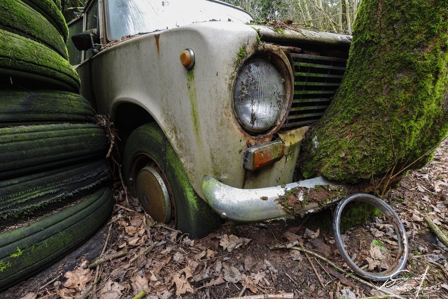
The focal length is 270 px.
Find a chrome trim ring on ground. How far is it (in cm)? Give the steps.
Location: (396, 228)
Edge pixels: (349, 196), (394, 275)
Span in pixels = sqrt((394 - 349)^2 + (275 - 196)^2) = 91 px
Real span: about 22.5 cm
Depth = focal length * real span / span in pixels = 270 * 22.5 / 91 = 66.8 cm
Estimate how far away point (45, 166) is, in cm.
73.2
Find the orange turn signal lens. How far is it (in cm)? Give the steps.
Location: (263, 155)
Edge pixels: (243, 163), (284, 146)
Span in pixels = sqrt((284 - 243)^2 + (163 - 146)^2) = 44 px
Real span: about 10.6 cm
Depth = focal length * real span / span in pixels = 270 * 10.6 / 44 = 65.0 cm
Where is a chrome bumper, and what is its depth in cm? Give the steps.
Location: (254, 199)
Edge pixels: (205, 200), (338, 199)
Span in pixels = sqrt((338 - 205)^2 + (200 - 199)^2) = 133 px
Real span: about 29.6 cm
Depth = focal length * real span / span in pixels = 270 * 29.6 / 133 = 60.1 cm
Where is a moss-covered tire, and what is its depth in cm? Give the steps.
Location: (173, 181)
Edge pixels: (131, 133), (203, 236)
Span in pixels = sqrt((203 - 131)^2 + (236 - 133)^2) = 126 px
Real span: about 36.6 cm
Depth = focal length * real span / span in pixels = 270 * 36.6 / 126 = 78.4 cm
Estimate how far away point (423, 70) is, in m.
0.620
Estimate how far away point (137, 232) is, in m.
0.886
